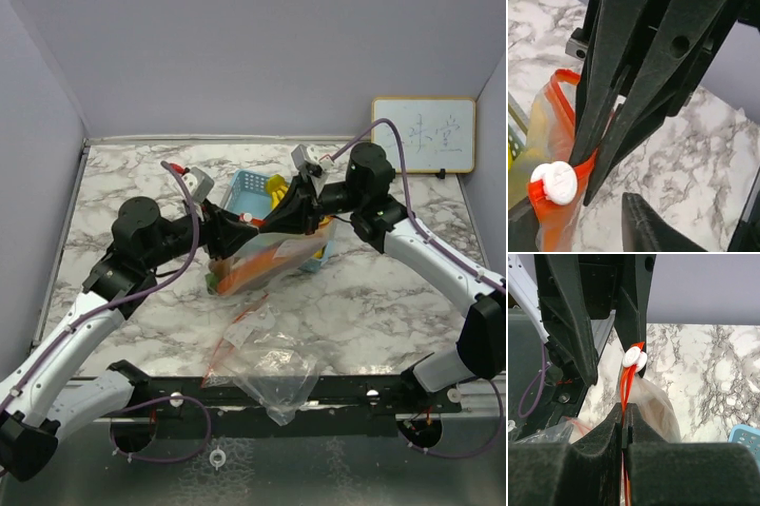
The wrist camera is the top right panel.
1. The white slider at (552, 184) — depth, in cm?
13.6cm.
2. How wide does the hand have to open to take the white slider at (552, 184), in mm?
17mm.
